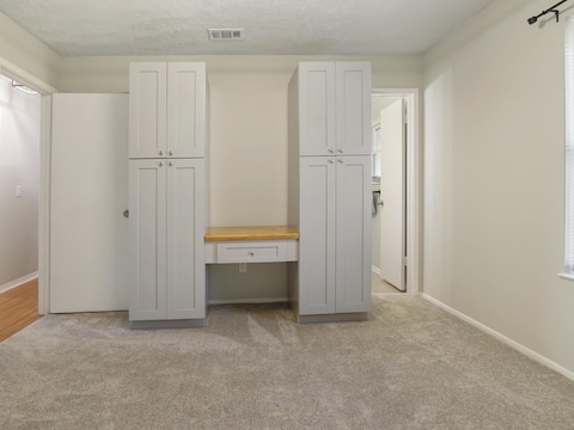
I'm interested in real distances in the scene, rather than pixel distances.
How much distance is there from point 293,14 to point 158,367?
2.67 m

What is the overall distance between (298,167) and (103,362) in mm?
1969

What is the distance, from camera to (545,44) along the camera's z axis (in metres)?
2.05

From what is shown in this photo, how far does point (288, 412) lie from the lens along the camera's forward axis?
1606mm

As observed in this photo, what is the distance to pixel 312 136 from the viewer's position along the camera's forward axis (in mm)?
2712

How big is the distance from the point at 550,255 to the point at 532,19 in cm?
144

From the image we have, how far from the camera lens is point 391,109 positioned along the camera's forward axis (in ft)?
12.5

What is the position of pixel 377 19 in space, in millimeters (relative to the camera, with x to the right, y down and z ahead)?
(714, -1555, 2637)

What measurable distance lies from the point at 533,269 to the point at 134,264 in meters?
2.84

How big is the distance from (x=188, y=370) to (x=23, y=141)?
3.95 m

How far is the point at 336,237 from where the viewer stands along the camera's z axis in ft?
9.02

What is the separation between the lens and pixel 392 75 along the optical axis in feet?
11.0

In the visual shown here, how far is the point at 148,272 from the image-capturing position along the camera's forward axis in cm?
260

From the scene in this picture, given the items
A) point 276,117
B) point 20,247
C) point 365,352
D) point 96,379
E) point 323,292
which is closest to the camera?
point 96,379

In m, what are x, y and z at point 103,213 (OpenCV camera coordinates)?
(-1.68, -0.02, 2.95)

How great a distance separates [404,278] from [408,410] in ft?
6.95

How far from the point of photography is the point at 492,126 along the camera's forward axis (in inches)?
97.7

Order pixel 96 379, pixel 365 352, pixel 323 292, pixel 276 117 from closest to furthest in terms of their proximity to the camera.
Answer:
pixel 96 379 < pixel 365 352 < pixel 323 292 < pixel 276 117

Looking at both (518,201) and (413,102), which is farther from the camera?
(413,102)

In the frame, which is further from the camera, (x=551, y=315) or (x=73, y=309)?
(x=73, y=309)

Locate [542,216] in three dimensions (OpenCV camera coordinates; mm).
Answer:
(1588, 11, 2096)

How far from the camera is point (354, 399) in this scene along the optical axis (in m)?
1.72
